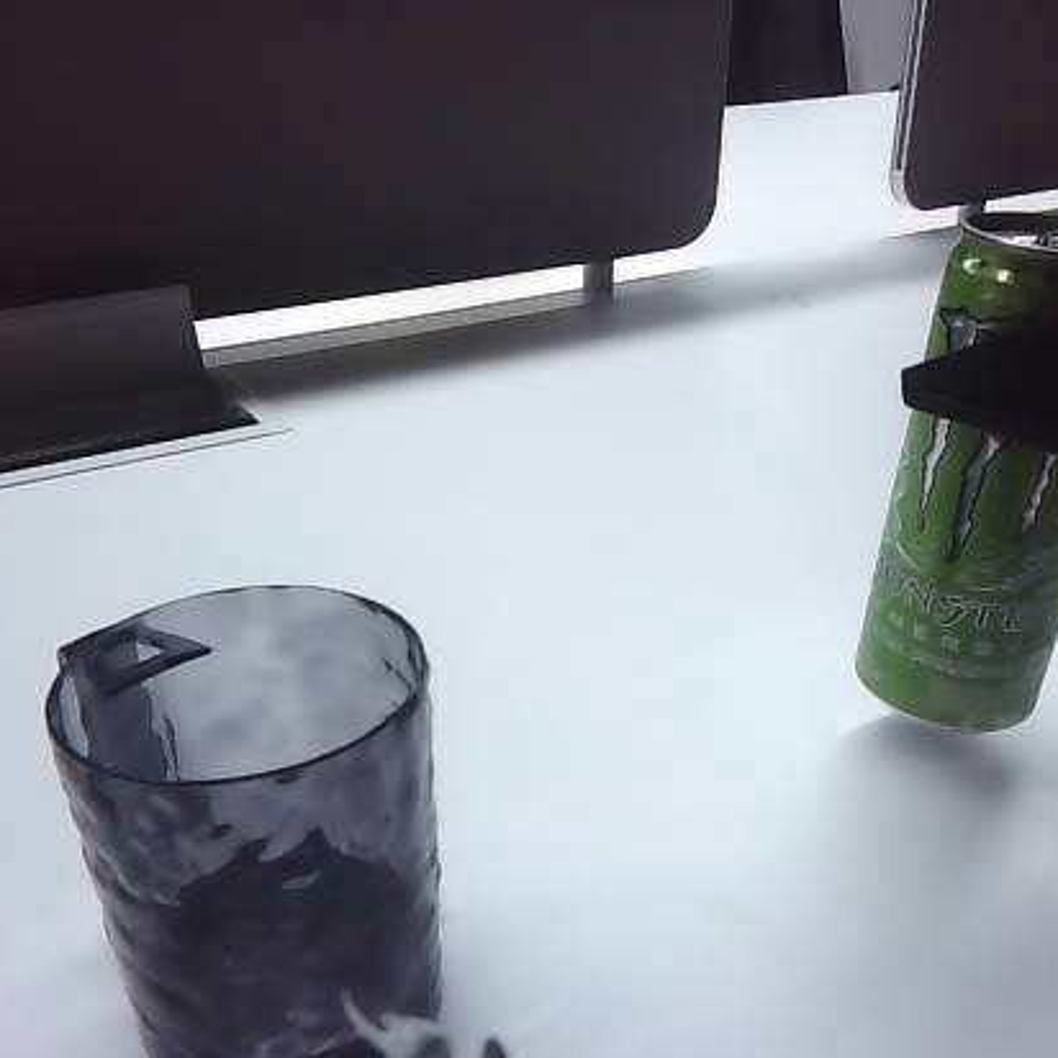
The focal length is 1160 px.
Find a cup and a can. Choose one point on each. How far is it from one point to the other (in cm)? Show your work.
Cup: pixel (252, 848), depth ≈ 22.1 cm
Can: pixel (979, 563), depth ≈ 32.8 cm
Gap in the image plane ≈ 18.5 cm
Depth gap = 32.8 - 22.1 = 10.7 cm
Distance = √(gap in the image plane² + depth gap²) = √(18.5² + 10.7²) = 21.4 cm
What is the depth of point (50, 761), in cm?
37.6
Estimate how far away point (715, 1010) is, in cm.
28.9
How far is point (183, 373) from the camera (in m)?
0.679
